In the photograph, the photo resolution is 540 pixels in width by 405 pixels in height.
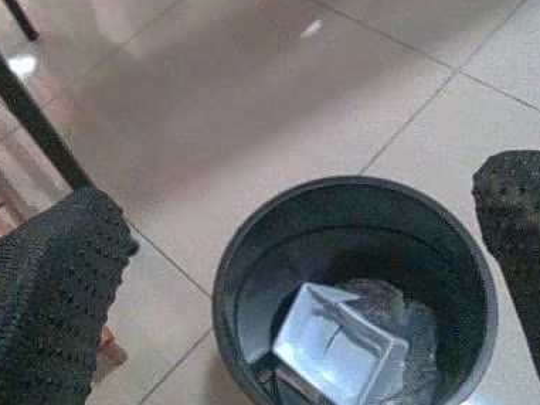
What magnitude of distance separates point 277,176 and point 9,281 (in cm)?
79.4

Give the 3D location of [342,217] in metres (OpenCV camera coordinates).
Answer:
(0.081, 0.017, 0.652)

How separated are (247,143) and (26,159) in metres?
0.366

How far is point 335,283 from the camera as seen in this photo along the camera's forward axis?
70.6 centimetres

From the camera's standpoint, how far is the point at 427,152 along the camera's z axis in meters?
0.847

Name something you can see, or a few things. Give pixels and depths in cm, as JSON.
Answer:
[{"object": "small grey-white carton", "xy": [339, 347], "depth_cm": 67.4}]

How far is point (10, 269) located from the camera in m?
0.071

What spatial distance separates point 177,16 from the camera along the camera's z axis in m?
1.046

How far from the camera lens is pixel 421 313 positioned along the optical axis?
0.647 meters

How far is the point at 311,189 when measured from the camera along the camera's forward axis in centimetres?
62.0

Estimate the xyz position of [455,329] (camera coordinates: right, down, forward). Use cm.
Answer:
(18.6, 12.7, 59.0)

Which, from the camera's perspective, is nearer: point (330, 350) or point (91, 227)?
point (91, 227)

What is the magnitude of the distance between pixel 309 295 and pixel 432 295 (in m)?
0.147

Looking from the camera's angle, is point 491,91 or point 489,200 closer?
point 489,200

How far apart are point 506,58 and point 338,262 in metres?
0.465

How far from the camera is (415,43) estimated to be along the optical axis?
37.04 inches

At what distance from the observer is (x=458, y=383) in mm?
497

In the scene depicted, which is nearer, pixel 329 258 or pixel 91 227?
pixel 91 227
